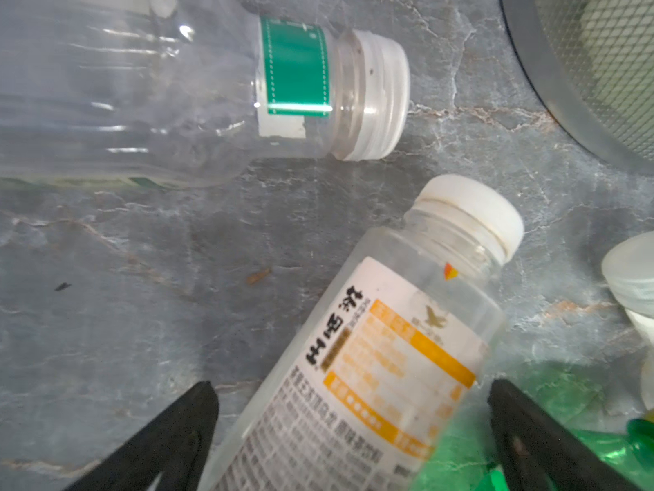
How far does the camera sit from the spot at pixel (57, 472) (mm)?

~117 mm.

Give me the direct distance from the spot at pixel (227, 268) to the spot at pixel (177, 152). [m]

~0.055 m.

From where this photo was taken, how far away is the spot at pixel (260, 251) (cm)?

~12.3 cm.

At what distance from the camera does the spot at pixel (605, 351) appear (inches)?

~5.9 in.

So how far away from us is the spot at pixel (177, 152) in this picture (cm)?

~7.8 cm.

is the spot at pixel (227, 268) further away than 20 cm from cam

No.

